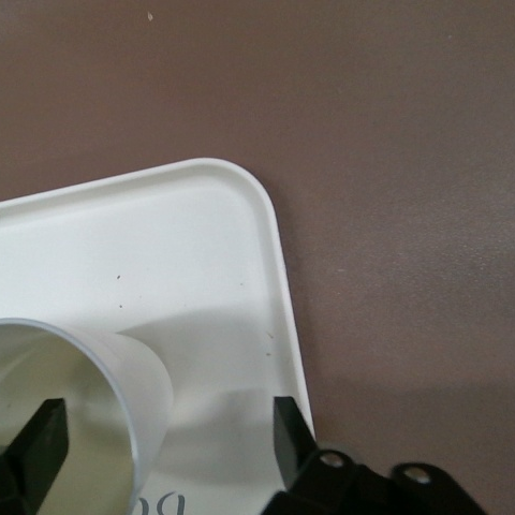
Moving forward 2.6 cm along where it's aimed, does the hand stay short of the tray at (164, 254)? yes
The gripper should point straight at the tray at (164, 254). How far must it move in each in-plane direction? Tell me briefly. I'd say 0.4 cm to the left and 5.7 cm up.
